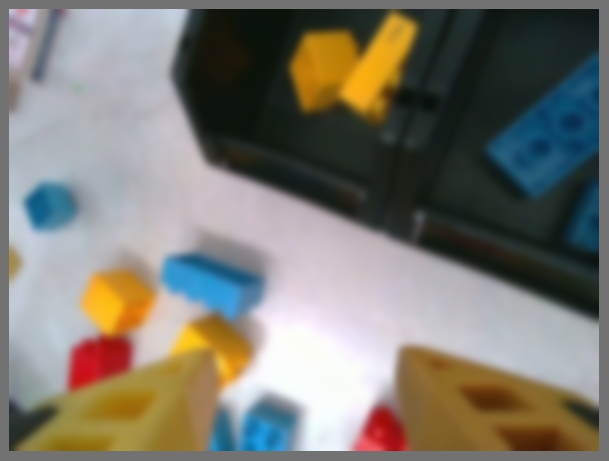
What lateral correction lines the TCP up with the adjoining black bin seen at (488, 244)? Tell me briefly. Should be 0.080 meters to the right.
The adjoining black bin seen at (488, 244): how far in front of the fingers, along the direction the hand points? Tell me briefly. 0.071 meters or so.
